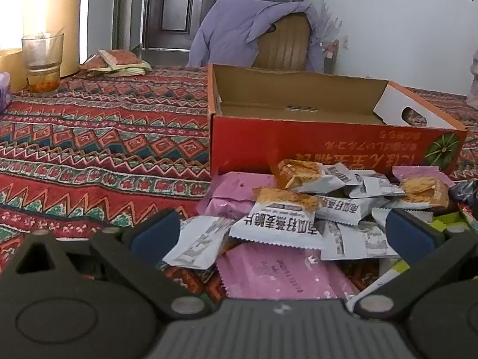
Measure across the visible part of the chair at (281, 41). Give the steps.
Actual span ≈ 20.8 cm
Edges: (259, 38), (308, 45)
Span in the image = √((308 − 259)² + (45 − 38)²) = 49 px
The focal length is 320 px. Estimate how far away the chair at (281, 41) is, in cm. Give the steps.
Depth = focal length × actual span ÷ span in the image = 320 × 20.8 ÷ 49 = 135.8 cm
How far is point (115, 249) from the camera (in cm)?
7.7
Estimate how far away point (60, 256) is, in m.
0.065
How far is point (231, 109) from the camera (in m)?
0.512
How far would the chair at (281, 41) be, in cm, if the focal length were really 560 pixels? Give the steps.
Depth = focal length × actual span ÷ span in the image = 560 × 20.8 ÷ 49 = 237.7 cm
